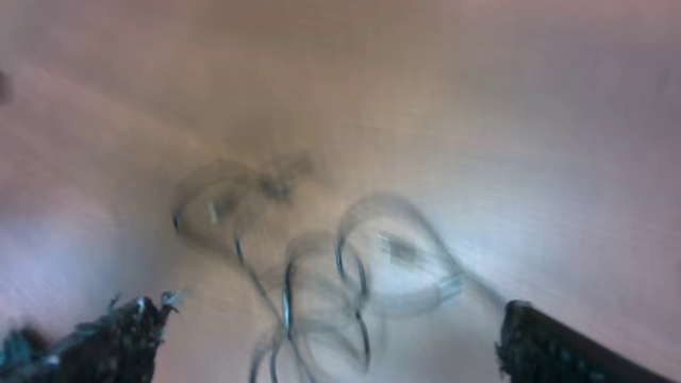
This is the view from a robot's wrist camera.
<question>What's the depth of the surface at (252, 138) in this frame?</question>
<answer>About 50.4 cm.</answer>
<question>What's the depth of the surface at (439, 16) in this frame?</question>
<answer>About 46.9 cm.</answer>
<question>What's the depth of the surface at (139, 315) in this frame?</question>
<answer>About 7.9 cm.</answer>
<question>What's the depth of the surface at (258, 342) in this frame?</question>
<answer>About 41.3 cm.</answer>
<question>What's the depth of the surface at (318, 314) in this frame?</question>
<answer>About 40.1 cm.</answer>
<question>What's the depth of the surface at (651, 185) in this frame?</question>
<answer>About 33.8 cm.</answer>
